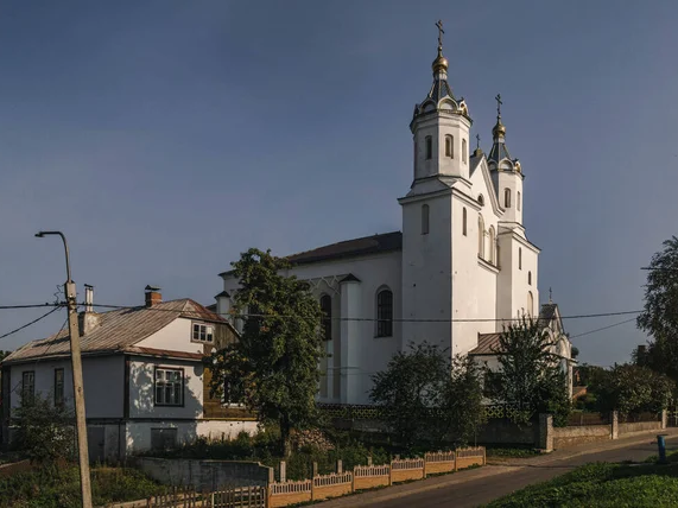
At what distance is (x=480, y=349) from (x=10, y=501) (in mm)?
26003

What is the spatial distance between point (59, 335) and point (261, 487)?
20.4 meters

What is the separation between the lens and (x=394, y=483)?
27.3 meters

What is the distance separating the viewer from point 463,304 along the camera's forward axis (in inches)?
1689

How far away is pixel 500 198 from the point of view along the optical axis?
5321cm

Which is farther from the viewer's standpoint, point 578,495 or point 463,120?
point 463,120

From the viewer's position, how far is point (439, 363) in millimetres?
34653

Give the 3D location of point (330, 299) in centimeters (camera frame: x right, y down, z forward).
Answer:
(-53, 294, 4916)

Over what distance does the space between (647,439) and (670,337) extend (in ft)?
59.6

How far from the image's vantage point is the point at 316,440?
3341 centimetres

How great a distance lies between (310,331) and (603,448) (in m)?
16.6

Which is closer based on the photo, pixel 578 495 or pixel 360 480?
pixel 578 495

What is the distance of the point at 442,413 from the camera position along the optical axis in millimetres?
33121

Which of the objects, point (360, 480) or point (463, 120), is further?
point (463, 120)

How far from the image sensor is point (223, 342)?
3669 cm

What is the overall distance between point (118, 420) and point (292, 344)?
8112 mm

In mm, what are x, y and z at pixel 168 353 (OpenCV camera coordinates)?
(-7437, 4313, 33256)

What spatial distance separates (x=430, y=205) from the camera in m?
43.8

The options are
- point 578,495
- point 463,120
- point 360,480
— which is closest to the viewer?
point 578,495

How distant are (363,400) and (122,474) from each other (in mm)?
19821

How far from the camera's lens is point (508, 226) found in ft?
171

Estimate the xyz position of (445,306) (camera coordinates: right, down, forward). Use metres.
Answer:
(5.88, 2.91, 42.06)

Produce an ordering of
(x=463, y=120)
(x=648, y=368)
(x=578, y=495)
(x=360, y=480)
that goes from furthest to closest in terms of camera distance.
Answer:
(x=648, y=368)
(x=463, y=120)
(x=360, y=480)
(x=578, y=495)
